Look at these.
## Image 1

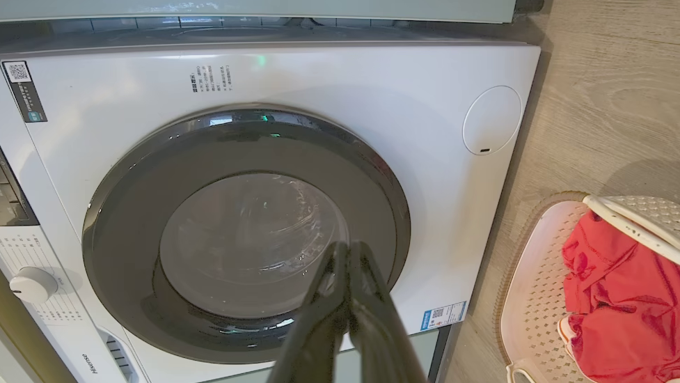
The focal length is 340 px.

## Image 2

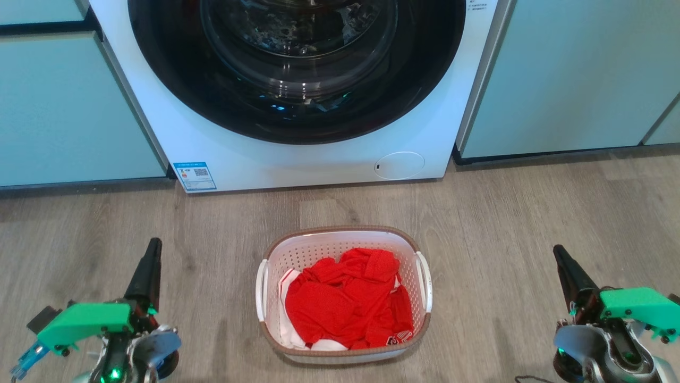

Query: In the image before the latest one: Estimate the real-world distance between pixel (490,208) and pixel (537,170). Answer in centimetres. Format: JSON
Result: {"answer_cm": 10.6}
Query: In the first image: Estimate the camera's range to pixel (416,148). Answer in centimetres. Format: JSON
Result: {"answer_cm": 53.5}
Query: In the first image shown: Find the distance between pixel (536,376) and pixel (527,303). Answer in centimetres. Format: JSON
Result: {"answer_cm": 9.8}
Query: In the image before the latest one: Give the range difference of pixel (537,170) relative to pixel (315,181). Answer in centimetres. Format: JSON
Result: {"answer_cm": 8.9}
